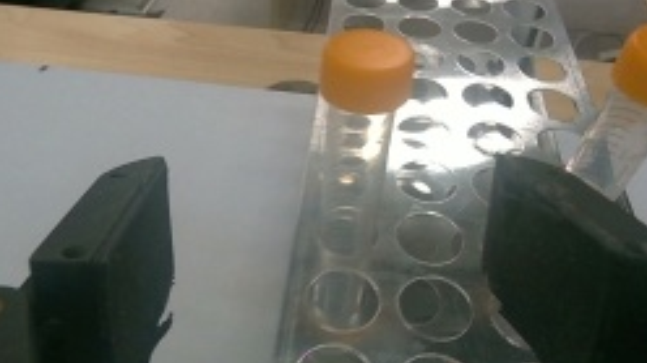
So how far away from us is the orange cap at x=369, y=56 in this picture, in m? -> Approx. 0.124m
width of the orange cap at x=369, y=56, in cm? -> Approx. 1.9cm
